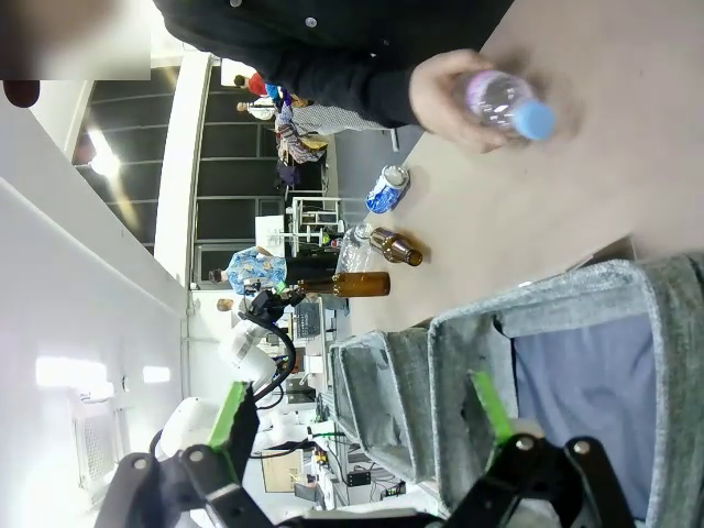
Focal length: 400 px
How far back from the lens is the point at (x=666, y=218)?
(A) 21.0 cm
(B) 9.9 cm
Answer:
A
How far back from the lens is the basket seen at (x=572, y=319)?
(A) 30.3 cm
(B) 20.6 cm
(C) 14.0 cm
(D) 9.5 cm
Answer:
A
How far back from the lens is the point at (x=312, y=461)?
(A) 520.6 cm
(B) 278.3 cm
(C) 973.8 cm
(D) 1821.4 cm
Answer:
B
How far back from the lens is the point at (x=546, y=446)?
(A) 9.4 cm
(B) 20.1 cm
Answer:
A
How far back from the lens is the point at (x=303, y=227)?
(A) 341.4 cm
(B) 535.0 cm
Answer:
B
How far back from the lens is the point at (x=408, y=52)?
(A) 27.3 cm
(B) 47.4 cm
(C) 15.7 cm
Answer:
B
